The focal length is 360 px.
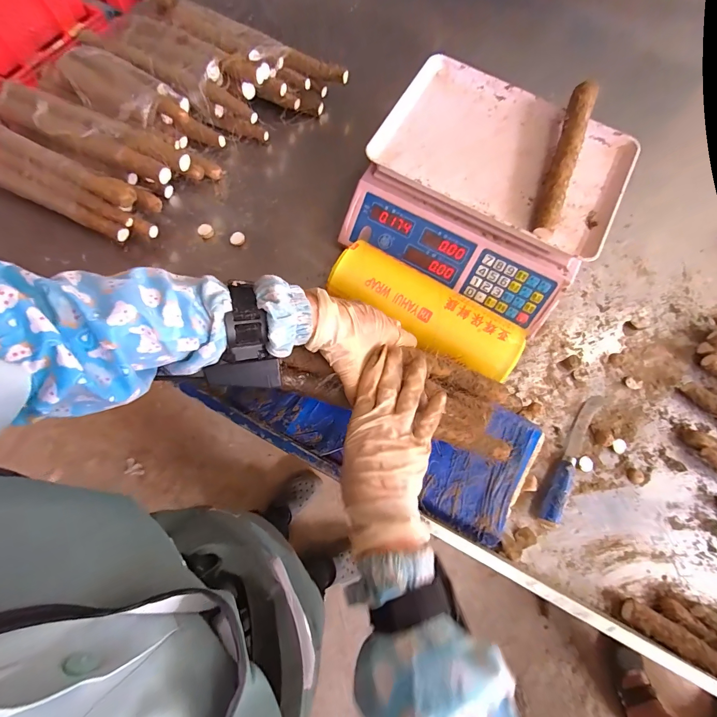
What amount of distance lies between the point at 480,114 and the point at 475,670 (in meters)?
0.663

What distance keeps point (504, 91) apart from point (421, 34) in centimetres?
70.7

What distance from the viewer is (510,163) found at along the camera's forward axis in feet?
1.680

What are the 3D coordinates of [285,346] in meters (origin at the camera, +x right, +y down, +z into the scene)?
(-0.066, -0.011, 0.324)

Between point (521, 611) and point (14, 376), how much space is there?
1505 millimetres

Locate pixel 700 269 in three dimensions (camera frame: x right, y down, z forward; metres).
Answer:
(0.591, -0.153, 0.617)

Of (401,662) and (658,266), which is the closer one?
(401,662)

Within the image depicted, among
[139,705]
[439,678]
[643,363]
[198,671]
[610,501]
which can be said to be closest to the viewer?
[139,705]

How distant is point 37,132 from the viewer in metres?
0.545

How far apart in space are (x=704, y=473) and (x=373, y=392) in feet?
1.726

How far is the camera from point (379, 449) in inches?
13.27

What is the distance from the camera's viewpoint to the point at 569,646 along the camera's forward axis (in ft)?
3.872

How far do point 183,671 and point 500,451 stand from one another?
344mm

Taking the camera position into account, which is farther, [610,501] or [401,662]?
[610,501]

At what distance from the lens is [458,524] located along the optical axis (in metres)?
0.432

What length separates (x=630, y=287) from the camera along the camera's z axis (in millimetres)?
605

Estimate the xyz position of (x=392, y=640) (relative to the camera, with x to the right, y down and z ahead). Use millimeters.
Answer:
(24, 196, 248)

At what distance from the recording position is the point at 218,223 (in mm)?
605

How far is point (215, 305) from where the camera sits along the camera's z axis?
288 mm

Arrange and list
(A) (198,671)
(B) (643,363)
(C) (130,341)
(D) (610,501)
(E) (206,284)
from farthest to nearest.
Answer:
(B) (643,363)
(D) (610,501)
(E) (206,284)
(C) (130,341)
(A) (198,671)

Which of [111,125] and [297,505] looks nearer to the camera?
[111,125]

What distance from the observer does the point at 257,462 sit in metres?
1.265

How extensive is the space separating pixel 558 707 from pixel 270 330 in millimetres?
1600
